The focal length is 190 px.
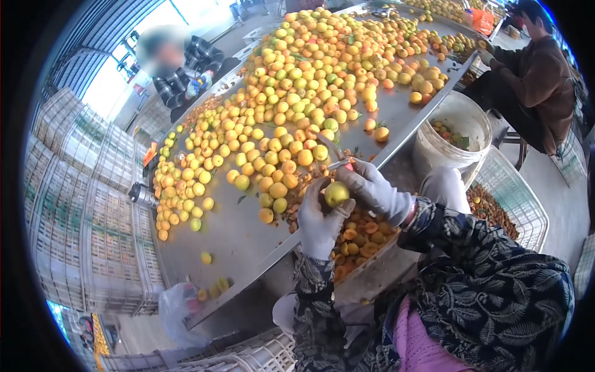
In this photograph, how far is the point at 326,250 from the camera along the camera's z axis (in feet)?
0.95

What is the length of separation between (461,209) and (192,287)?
83.3 centimetres

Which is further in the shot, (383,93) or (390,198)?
(383,93)

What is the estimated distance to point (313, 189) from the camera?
317 millimetres

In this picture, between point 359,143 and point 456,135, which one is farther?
point 456,135

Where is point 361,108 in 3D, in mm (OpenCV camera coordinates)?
(165, -273, 600)

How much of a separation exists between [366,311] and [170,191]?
0.81 meters

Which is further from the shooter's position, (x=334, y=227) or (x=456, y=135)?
(x=456, y=135)

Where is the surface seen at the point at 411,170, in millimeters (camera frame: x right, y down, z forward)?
(510, -87, 895)

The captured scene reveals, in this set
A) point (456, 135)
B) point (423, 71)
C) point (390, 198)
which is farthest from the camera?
point (456, 135)

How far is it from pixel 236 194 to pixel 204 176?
0.17 meters

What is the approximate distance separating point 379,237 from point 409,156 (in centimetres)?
54.9

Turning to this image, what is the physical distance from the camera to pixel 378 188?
28.5cm

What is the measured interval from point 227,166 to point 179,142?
0.53 meters

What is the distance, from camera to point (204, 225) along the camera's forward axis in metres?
0.59

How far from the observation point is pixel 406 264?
72.4 cm

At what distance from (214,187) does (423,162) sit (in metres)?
0.83

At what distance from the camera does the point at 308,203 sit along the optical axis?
11.99 inches

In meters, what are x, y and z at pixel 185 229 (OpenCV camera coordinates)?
(-0.500, 0.163, 0.613)

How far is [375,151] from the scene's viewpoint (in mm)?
528

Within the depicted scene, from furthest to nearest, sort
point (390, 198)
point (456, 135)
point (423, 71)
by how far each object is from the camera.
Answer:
point (456, 135) → point (423, 71) → point (390, 198)

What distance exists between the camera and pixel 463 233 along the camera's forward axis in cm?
25.2

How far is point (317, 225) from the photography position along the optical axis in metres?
0.29
